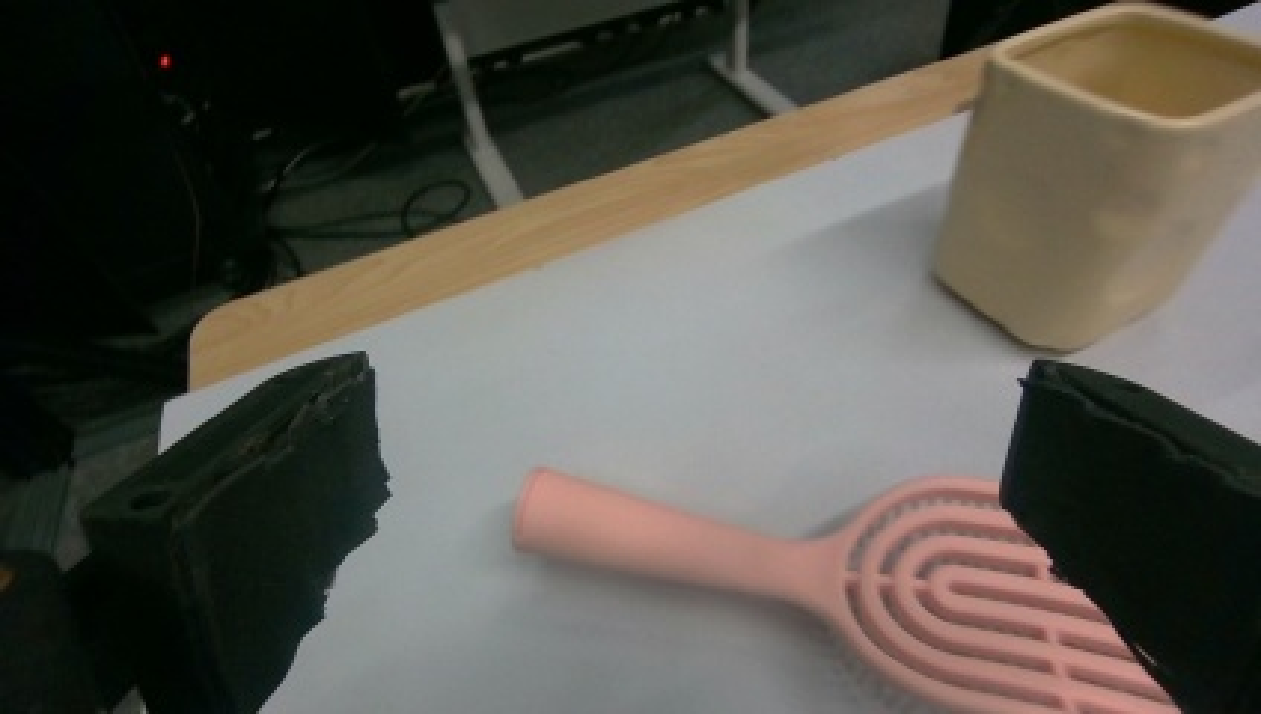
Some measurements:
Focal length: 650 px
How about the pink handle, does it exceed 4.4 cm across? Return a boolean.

False

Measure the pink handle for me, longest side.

9.9 cm.

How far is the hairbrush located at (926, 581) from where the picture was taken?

19.2 cm.

